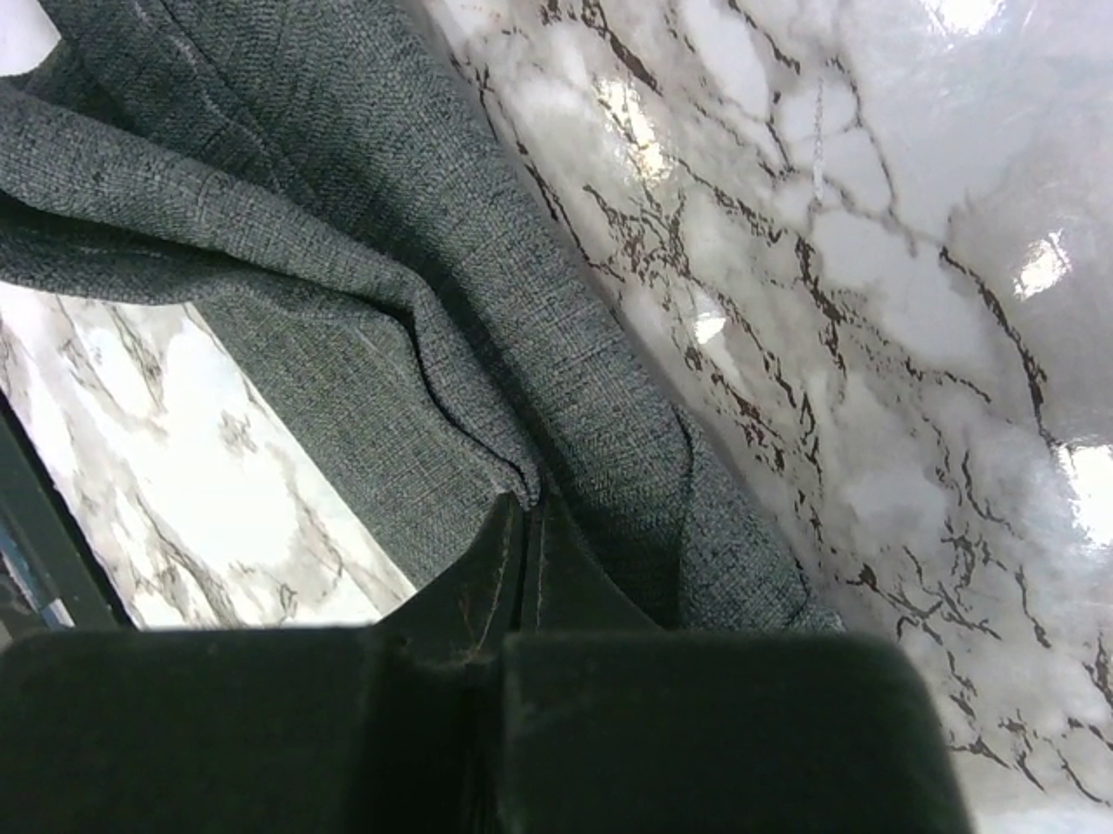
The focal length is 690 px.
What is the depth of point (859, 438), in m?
0.124
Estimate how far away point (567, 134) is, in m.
0.129
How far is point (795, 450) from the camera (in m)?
0.131
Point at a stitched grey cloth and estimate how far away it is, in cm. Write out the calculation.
Position in the image: (272, 164)
Opposite edges: (62, 41), (808, 589)
Apparent size = sqrt((808 - 62)**2 + (589 - 41)**2) = 926 px
True size ~ 20.6 cm
Distance from the camera = focal length * true size / apparent size = 690 * 20.6 / 926 = 15.3 cm
